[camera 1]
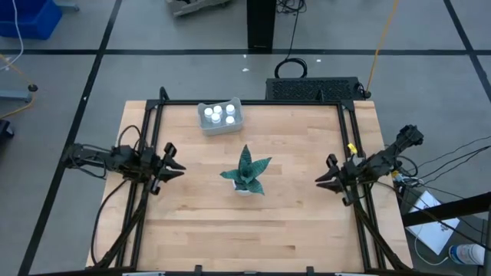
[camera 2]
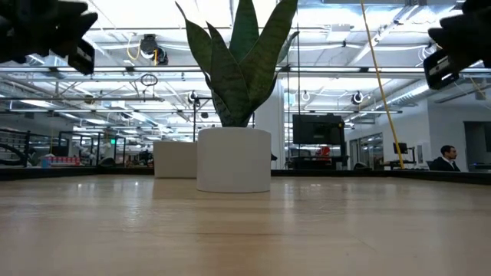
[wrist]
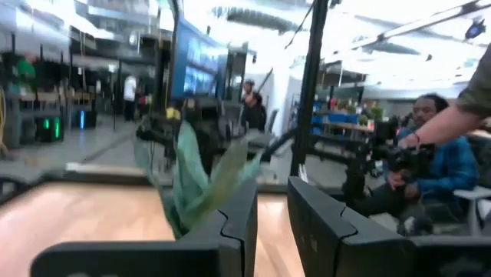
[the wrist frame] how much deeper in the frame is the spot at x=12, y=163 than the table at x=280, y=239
approx. 2.56 m
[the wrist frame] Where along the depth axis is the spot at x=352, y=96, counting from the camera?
approx. 5.04 m
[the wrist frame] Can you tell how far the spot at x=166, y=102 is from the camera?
approx. 1.31 m
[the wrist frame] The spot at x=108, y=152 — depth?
approx. 4.12 m
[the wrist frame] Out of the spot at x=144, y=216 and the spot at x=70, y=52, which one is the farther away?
the spot at x=70, y=52
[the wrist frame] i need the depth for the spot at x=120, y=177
approx. 0.75 m
